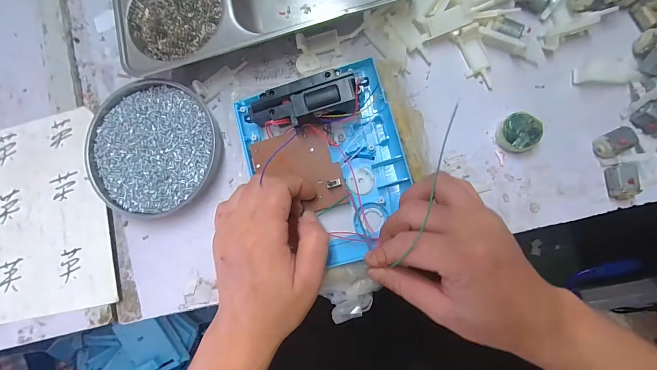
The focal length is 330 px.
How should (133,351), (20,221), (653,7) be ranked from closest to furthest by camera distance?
(653,7)
(20,221)
(133,351)

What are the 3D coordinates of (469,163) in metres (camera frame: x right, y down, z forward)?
(0.131, -0.020, 0.309)

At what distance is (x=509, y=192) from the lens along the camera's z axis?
30.1 cm

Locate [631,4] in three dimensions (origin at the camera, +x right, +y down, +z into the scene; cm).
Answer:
(26.4, -15.7, 29.0)

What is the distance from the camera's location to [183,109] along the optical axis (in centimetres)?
33.4

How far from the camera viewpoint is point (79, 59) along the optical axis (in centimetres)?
37.6

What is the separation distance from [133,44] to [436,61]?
0.296 m

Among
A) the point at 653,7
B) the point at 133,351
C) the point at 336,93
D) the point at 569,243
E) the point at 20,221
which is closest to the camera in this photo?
the point at 336,93

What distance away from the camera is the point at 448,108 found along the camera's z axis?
31.7 cm

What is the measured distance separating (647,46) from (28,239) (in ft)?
2.046

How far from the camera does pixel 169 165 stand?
339 millimetres

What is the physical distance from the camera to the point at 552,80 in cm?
30.4

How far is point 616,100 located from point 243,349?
1.220 ft

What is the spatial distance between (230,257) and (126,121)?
0.685ft

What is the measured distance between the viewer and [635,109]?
0.934 ft

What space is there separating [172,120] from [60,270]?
198 mm

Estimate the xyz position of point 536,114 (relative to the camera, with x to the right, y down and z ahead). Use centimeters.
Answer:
(18.9, -6.4, 30.3)

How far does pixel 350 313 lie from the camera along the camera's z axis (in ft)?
0.875

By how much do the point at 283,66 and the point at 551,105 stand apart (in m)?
0.257

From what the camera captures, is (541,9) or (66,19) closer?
(541,9)

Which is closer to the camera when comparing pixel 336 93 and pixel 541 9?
pixel 336 93

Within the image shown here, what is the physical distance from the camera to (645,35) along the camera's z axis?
0.283 m
